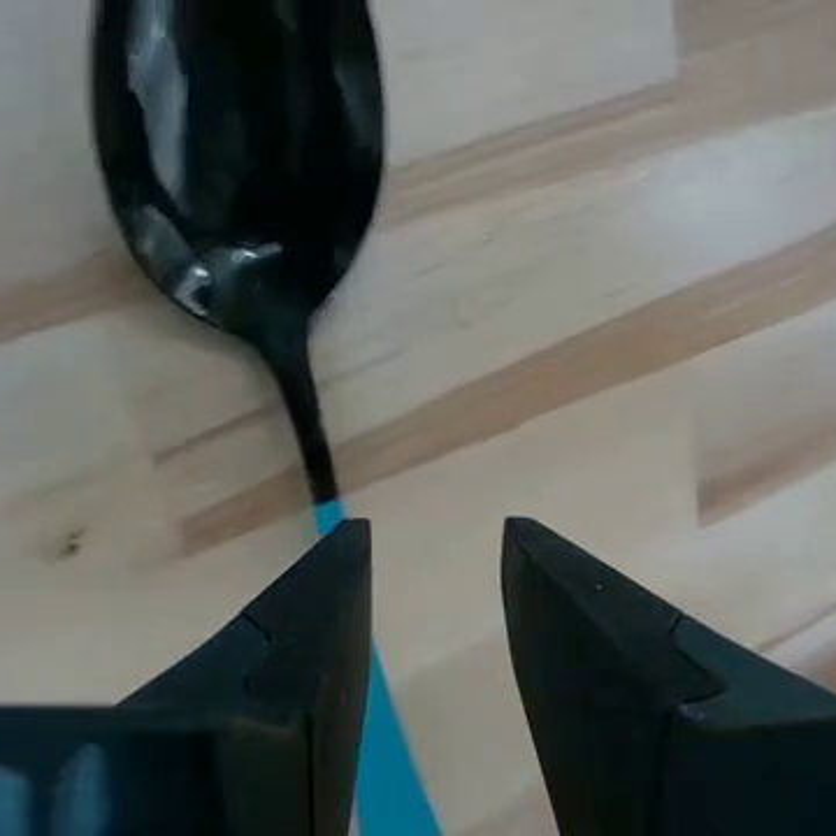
L/R offset from the jaws to the spoon (centimeters): left 3
the teal handle range from camera (centimeters): 16
remaining end effector advance to the spoon (centimeters): 2
sideways and up-down fingertip shift to the teal handle (centimeters): left 1; down 7
gripper-frame up/down to the spoon (centimeters): up 7
